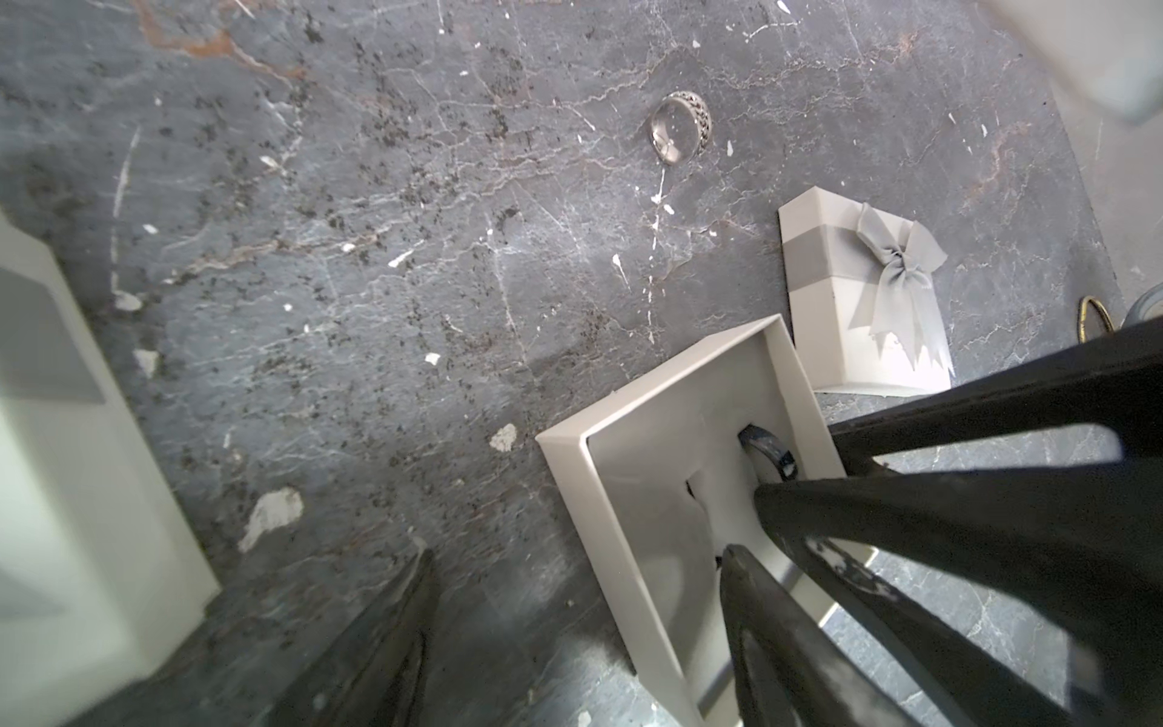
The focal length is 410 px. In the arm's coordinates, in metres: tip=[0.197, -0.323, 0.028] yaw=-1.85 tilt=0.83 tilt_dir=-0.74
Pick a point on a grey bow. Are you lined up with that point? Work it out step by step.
Grey bow: pixel (899, 291)
Spot straight below the gripper: (553, 561)
Offset right in the picture ~ 0.137 m
Offset up in the picture ~ 0.085 m
Picture right, in the arm's axes = (cos(yaw), sin(yaw)) = (cos(-1.85), sin(-1.85)) = (-0.276, -0.961)
Picture up, in the arm's axes = (-sin(yaw), cos(yaw)) = (0.961, -0.276)
Move = offset right * picture right + offset up * picture up = 0.137 * (-0.276, -0.961) + 0.085 * (0.961, -0.276) = (0.044, -0.155) m
Goal = tip + move = (0.197, -0.323) + (0.044, -0.155) = (0.241, -0.478) m
Length of the move = sqrt(0.044**2 + (-0.155)**2) = 0.161 m
Lined up (within 0.02 m)? 0.161 >= 0.02, so no
